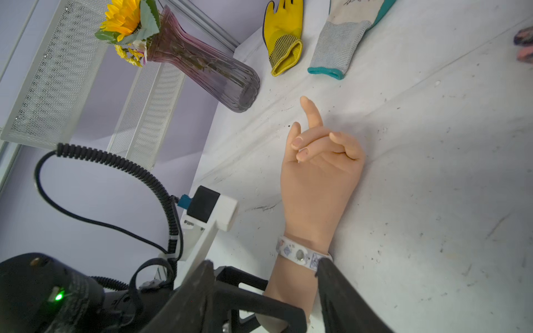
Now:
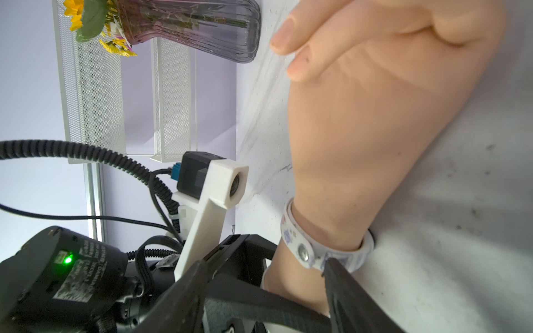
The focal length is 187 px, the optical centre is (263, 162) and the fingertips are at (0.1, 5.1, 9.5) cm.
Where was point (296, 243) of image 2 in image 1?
[295, 251]
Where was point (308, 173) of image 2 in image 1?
[297, 210]
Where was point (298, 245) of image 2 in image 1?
[296, 252]
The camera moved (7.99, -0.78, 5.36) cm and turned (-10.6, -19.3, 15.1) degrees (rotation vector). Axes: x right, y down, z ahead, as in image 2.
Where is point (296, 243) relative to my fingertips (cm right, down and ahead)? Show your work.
In image 1: (295, 251)
Lens distortion: small
Without the rotation = (295, 251) rotated by (10.6, 19.3, -15.1) degrees = (382, 200)
Parallax in x = 382 - 296 = 86 px
Pixels from centre = 382 - 263 = 119 px
Depth = (focal length * move right - pixels from centre * move ahead) / parallax = (187 * 7.99 - 119 * 5.36) / 86 = (1494.13 - 637.84) / 86 = 856.29 / 86 = 10.0 cm
Right of the camera ~ 1.8 cm
Down from the camera ~ 4.0 cm
From the fingertips = (right, down, depth) - fingertips = (1.8, 4.0, 10.0) - (0.1, 5.1, 9.5) = (1.7, -1.1, 0.5) cm
Would closing now pinch that exact spot? maybe
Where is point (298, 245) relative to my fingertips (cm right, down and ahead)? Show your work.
In image 1: (296, 252)
Lens distortion: small
Without the rotation = (296, 252) rotated by (10.6, 19.3, -15.1) degrees = (383, 201)
Parallax in x = 383 - 298 = 85 px
Pixels from centre = 383 - 263 = 120 px
Depth = (focal length * move right - pixels from centre * move ahead) / parallax = (187 * 7.99 - 120 * 5.36) / 85 = (1494.13 - 643.2) / 85 = 850.93 / 85 = 10.0 cm
Right of the camera ~ 1.9 cm
Down from the camera ~ 4.1 cm
From the fingertips = (right, down, depth) - fingertips = (1.9, 4.1, 10.0) - (0.1, 5.1, 9.5) = (1.8, -1.0, 0.5) cm
Would closing now pinch that exact spot? maybe
